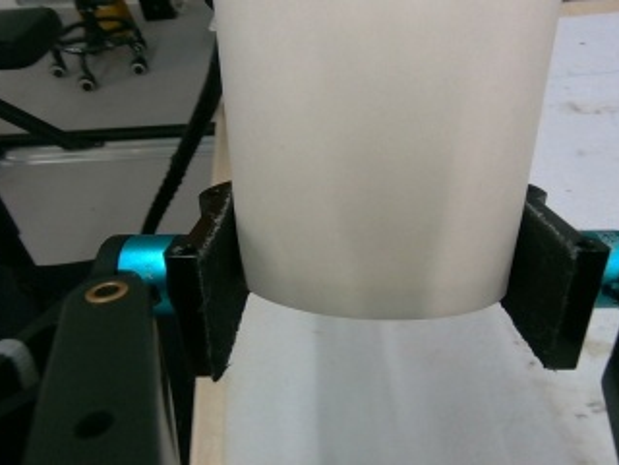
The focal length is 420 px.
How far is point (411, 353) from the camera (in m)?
0.203
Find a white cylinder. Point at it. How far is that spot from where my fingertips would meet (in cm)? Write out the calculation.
Where the fingertips would meet: pixel (367, 256), depth ≈ 11.2 cm
White cylinder: pixel (383, 92), depth ≈ 6.7 cm
Ahead = object depth - fingertip depth = 6.7 - 11.2 = -4.5 cm
Right of the fingertips ≈ -0.1 cm
Down from the fingertips ≈ -2.9 cm
Straight-line distance = √(ahead² + right² + down²) = √((-4.5)² + (-0.1)² + (-2.9)²) = 5.4 cm
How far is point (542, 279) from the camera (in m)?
0.083
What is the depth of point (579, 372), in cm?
19.4
